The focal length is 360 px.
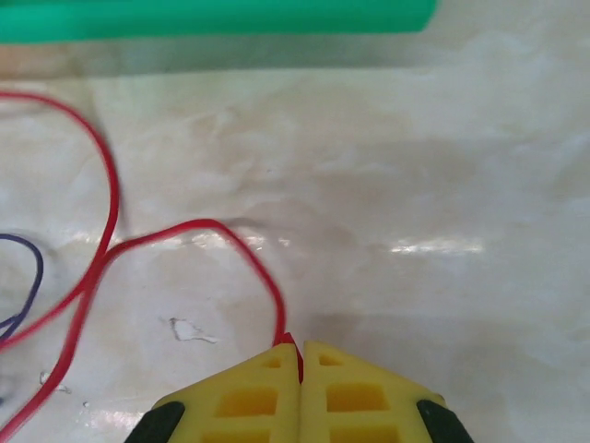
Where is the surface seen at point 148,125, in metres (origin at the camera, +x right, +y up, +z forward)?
(-0.049, 0.034, 0.121)

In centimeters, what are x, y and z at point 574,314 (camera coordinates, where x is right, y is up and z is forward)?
(8.4, -2.7, 10.7)

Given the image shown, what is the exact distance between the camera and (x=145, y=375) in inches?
4.74

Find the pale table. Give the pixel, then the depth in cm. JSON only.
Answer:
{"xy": [424, 157], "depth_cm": 11.2}

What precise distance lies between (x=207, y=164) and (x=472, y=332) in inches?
3.89

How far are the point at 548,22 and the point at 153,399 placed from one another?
0.567 ft

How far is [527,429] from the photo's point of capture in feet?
0.356

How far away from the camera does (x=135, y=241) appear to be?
121 millimetres

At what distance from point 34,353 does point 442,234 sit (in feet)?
0.467

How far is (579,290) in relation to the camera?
0.353 feet

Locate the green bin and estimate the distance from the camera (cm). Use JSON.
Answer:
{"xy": [212, 18], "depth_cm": 8.9}

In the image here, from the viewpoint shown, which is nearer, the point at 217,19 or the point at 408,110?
the point at 217,19

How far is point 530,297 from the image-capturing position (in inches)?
4.28

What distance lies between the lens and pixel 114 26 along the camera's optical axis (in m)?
0.092

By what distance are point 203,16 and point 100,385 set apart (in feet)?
0.390

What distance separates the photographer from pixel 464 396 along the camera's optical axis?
4.34 inches

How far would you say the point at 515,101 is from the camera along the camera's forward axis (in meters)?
0.110
